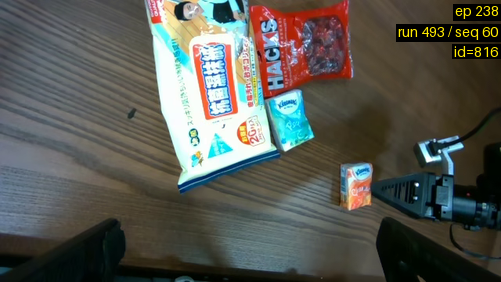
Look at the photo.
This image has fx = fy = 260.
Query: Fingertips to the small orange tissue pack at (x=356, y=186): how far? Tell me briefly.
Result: Looks like 36.8 cm.
